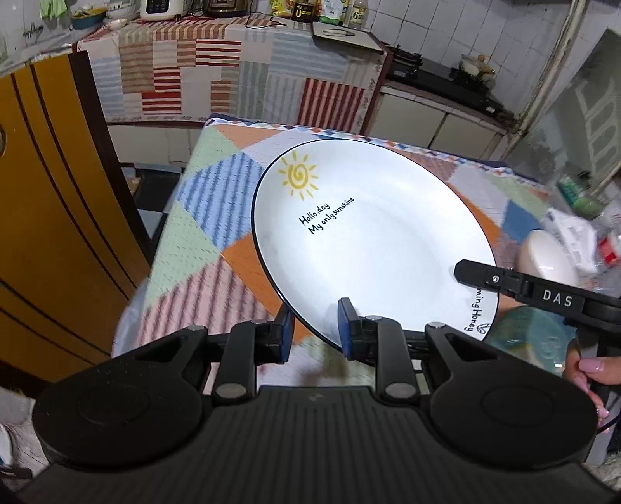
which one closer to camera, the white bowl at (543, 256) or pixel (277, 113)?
the white bowl at (543, 256)

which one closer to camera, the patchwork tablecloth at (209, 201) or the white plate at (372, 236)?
the white plate

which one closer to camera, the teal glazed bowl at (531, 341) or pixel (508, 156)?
the teal glazed bowl at (531, 341)

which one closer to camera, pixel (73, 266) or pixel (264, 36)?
pixel (73, 266)

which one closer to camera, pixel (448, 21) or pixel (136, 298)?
pixel (136, 298)

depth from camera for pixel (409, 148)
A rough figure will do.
0.48 m

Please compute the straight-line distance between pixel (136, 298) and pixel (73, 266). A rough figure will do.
0.19 m

